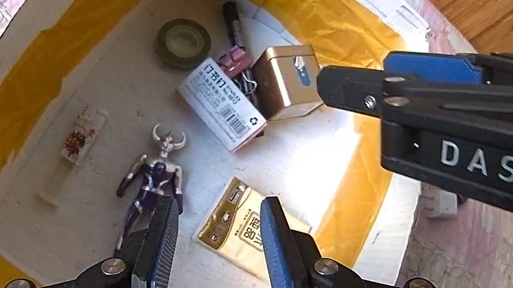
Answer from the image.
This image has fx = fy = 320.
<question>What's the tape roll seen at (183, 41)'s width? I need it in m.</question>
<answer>0.05 m</answer>
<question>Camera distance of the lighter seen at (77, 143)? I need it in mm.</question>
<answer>216 mm</answer>
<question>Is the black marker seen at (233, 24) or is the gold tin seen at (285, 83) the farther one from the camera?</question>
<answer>the black marker</answer>
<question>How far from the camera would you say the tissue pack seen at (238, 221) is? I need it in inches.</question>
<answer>8 in</answer>
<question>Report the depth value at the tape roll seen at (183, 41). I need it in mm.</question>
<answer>271 mm</answer>
